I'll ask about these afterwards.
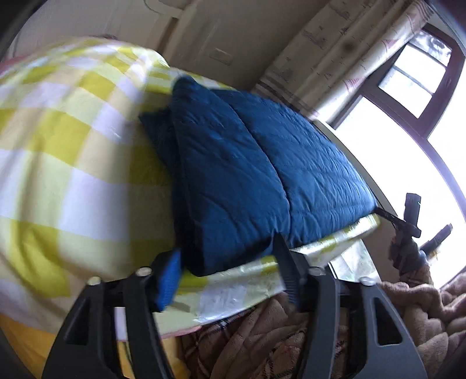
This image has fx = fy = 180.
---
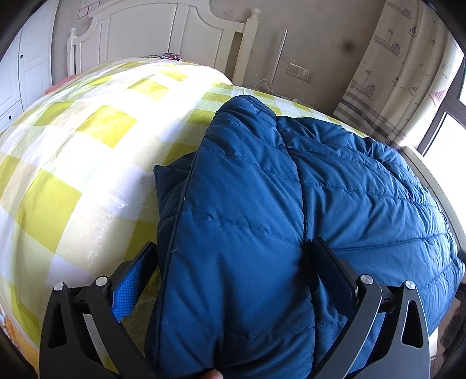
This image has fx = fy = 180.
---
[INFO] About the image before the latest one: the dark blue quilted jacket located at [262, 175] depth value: 15.2 centimetres
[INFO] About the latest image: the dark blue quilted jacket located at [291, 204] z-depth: 11.6 centimetres
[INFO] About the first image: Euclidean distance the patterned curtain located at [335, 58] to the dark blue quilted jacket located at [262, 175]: 107.1 centimetres
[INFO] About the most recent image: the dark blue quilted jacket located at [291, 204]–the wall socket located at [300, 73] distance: 121.2 centimetres
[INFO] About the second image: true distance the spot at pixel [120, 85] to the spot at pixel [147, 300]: 27.8 centimetres
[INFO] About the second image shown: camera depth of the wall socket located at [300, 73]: 93.5 centimetres
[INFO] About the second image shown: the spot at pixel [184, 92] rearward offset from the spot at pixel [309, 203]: 15.9 centimetres
